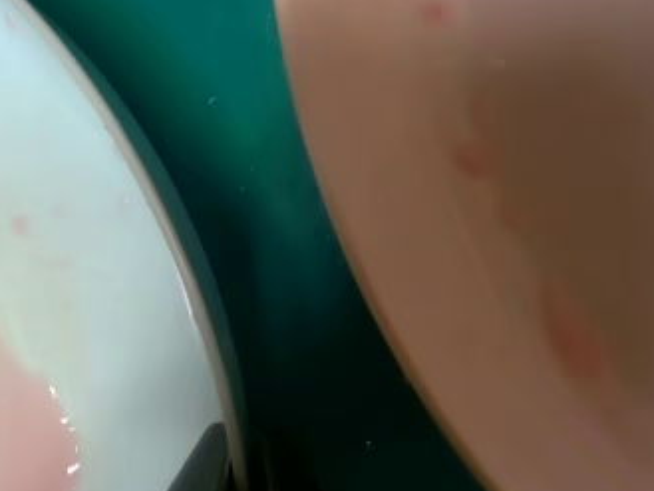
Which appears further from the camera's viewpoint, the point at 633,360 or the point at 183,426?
the point at 183,426

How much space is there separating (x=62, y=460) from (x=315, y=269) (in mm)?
58

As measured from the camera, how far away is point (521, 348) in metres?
0.086

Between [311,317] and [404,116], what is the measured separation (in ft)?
0.102

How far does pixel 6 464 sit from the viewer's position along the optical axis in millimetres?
112

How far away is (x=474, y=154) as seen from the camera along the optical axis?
8.2cm

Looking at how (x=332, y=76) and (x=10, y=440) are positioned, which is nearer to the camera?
(x=332, y=76)

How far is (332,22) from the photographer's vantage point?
0.083 meters

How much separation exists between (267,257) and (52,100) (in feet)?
0.134

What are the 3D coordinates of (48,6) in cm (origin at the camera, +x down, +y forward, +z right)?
(-3.6, 9.3, -4.2)

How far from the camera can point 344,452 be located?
0.096 meters

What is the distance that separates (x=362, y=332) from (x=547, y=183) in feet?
0.103

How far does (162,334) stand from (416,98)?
0.052 metres

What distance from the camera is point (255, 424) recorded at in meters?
0.100

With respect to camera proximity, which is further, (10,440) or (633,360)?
(10,440)

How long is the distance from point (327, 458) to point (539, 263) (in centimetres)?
4.2

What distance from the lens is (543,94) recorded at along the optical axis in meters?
0.077

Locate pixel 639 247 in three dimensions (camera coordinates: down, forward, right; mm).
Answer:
(0, 77, 34)

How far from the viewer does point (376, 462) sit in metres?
0.095

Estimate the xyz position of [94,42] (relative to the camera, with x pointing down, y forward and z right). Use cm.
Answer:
(-3.1, 9.3, -3.5)

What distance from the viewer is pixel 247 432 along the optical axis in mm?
98
